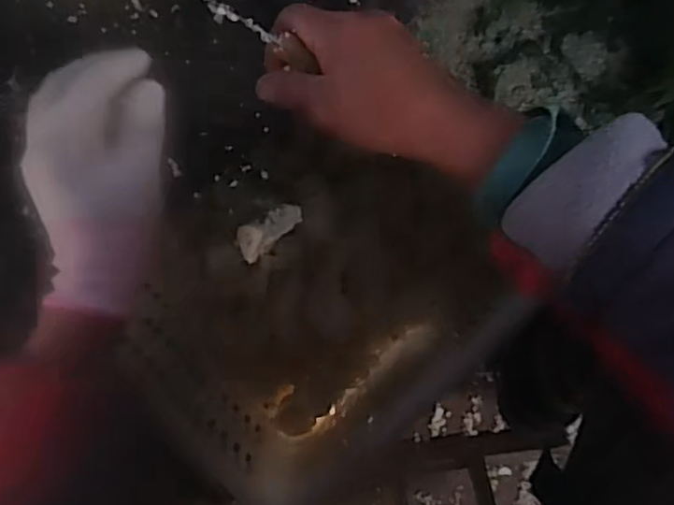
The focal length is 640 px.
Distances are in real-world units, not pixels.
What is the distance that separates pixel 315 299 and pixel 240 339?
89 millimetres

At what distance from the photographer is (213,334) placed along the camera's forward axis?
2.163 feet

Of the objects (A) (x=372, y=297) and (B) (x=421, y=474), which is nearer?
(A) (x=372, y=297)

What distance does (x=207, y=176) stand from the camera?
44.2 centimetres

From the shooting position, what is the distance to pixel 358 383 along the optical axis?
0.689 metres

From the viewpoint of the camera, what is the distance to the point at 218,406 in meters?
0.640

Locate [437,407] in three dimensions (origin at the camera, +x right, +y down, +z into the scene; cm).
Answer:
(12.6, 19.9, 85.7)

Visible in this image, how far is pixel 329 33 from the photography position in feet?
1.143

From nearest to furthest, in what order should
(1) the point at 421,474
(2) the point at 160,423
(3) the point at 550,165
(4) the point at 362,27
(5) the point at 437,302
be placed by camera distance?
(3) the point at 550,165, (4) the point at 362,27, (2) the point at 160,423, (5) the point at 437,302, (1) the point at 421,474

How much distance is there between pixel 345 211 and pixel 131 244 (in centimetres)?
33.0

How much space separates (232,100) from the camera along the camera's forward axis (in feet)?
1.436

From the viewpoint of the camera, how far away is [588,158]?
294 millimetres

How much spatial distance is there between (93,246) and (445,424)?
633mm

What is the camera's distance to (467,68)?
0.800 m

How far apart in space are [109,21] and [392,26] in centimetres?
20.4

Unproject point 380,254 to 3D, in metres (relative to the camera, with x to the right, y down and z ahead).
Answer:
(0.042, 0.002, 0.648)

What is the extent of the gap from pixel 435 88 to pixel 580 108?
553 mm

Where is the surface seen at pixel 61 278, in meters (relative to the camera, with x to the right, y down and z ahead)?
(-0.150, 0.014, 0.338)

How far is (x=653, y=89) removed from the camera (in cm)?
80.2

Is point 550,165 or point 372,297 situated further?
point 372,297

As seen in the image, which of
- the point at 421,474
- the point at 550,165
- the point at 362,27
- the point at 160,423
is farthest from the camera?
the point at 421,474

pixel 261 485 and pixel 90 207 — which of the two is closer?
pixel 90 207

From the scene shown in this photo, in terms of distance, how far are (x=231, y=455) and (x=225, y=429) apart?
0.032m
